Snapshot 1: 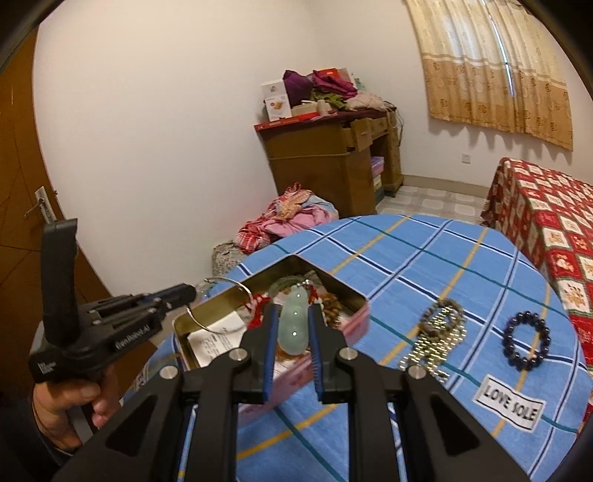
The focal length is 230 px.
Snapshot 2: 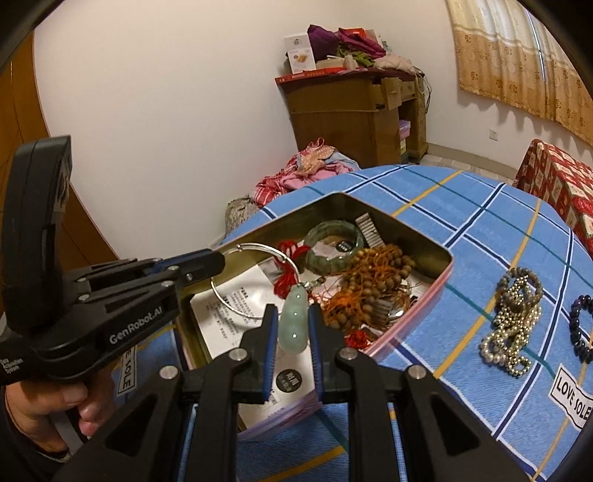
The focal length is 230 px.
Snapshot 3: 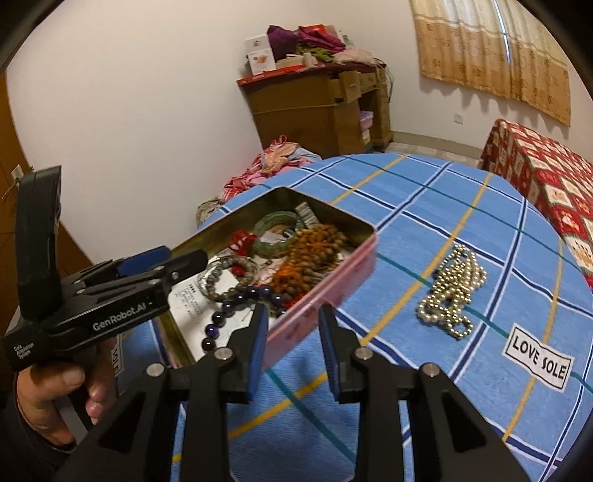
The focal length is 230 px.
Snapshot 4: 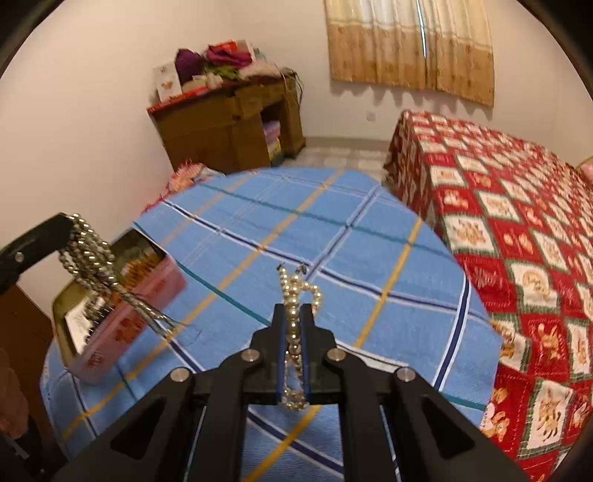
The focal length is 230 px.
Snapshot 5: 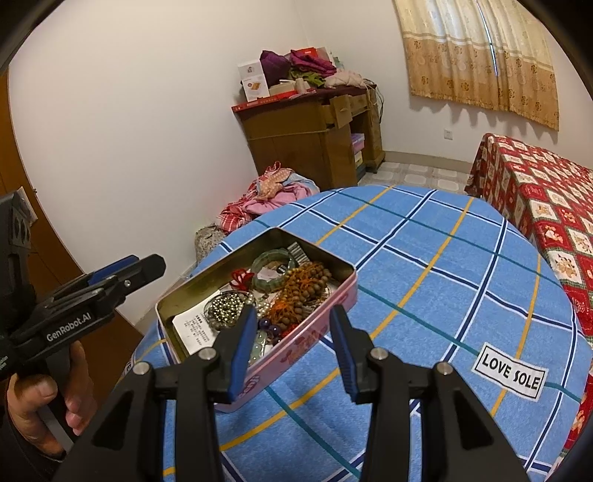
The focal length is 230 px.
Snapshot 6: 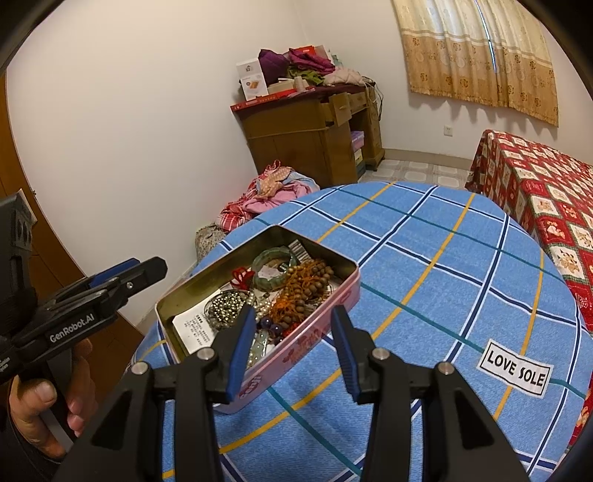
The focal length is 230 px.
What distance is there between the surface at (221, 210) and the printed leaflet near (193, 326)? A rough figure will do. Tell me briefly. Roughly 46 inches.
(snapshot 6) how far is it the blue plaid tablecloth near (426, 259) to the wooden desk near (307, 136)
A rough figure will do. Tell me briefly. Roughly 42 inches in a straight line.
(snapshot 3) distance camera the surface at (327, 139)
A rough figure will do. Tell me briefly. Close to 44 inches.
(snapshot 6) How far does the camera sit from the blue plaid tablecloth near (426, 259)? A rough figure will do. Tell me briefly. 10 inches.
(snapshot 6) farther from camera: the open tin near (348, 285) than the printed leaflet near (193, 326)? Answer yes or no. no
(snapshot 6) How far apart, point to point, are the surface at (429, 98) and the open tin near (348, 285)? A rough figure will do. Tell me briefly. Estimated: 83 inches.
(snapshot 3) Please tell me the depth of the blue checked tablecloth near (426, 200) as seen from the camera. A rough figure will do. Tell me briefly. Roughly 10 inches from the viewpoint.
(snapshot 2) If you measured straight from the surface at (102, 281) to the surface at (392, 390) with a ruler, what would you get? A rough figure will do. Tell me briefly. Somewhere around 7 inches.
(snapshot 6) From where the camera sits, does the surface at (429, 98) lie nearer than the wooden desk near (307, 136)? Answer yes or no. no
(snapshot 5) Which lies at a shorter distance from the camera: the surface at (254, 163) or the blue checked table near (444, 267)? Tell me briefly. The blue checked table near (444, 267).
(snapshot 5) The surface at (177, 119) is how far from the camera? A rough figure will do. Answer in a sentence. The surface at (177, 119) sits about 37 inches away.
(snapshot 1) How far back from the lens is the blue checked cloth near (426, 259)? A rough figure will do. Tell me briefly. Looks like 12 inches.
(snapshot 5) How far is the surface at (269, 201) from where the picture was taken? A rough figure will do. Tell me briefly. Roughly 48 inches from the viewpoint.
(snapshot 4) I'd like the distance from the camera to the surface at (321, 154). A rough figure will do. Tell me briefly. Roughly 77 inches.
